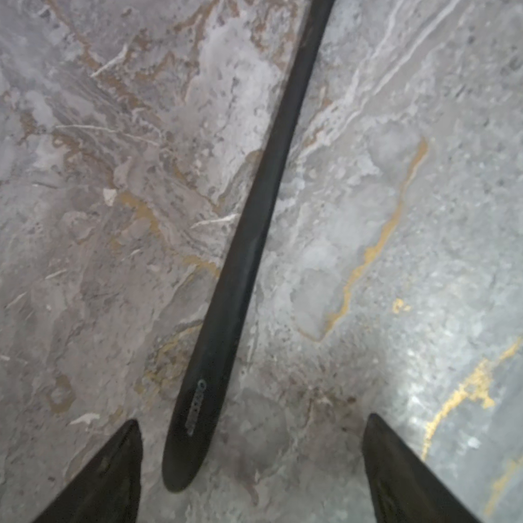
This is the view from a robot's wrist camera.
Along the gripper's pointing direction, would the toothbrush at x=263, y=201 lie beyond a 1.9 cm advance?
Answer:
yes
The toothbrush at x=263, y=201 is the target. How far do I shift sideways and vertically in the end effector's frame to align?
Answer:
right by 0.4 cm; up by 5.7 cm
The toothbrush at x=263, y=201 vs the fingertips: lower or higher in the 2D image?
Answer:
higher
